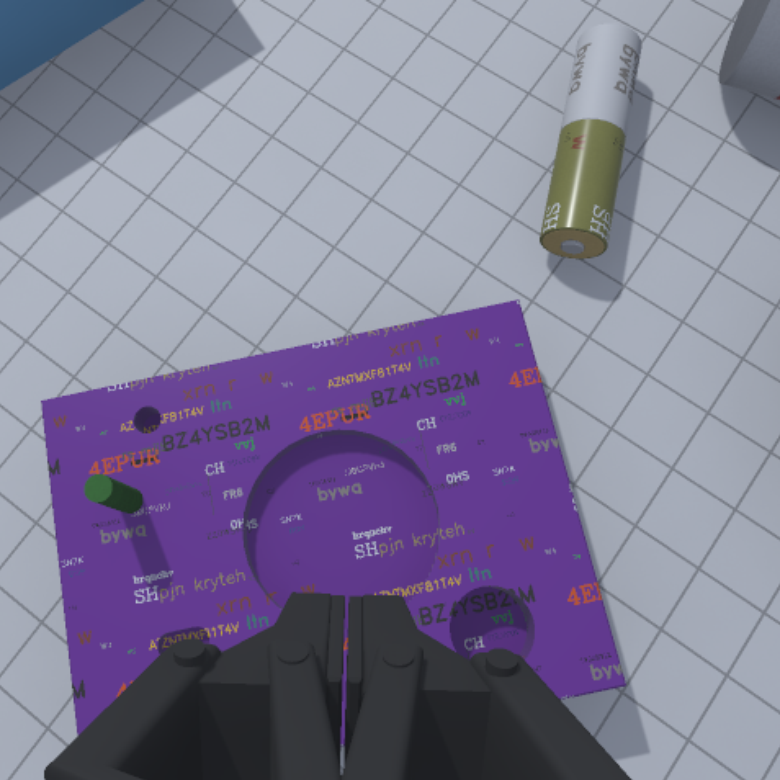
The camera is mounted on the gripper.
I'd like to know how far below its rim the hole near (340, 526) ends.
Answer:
0.6 cm
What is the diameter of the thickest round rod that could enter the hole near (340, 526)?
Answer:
4.8 cm
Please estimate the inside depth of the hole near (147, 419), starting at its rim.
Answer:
0.9 cm
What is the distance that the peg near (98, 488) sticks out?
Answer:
2.3 cm
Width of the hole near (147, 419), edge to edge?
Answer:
0.7 cm
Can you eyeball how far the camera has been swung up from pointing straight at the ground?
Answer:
15°
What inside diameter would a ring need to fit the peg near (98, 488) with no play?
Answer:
0.6 cm
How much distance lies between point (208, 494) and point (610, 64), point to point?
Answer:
16.0 cm
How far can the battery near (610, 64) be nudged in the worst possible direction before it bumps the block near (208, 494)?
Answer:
2.4 cm
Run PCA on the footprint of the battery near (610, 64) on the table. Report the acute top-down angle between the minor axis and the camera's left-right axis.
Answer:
13°
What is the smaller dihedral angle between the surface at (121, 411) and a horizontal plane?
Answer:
0°
